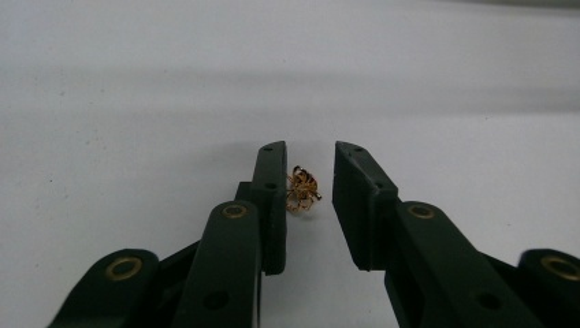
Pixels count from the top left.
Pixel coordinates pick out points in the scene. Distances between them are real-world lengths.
Prompt: The spot at pixel 175,192 from the spot at pixel 397,63, distance?
Response: 12.2 cm

Prompt: What depth would a depth sensor at the camera report for the spot at pixel 175,192?
Response: 11.5 cm

Prompt: At what distance from the camera does the spot at pixel 441,228 appear?
Response: 6.7 cm

Prompt: Checking: how far is the spot at pixel 490,63 from my camera right now?
Response: 16.0 cm

Prompt: Tell me the distance from the viewpoint to the spot at pixel 430,78.
Response: 15.1 cm

Prompt: What's the depth to the spot at pixel 89,249?
Response: 10.4 cm

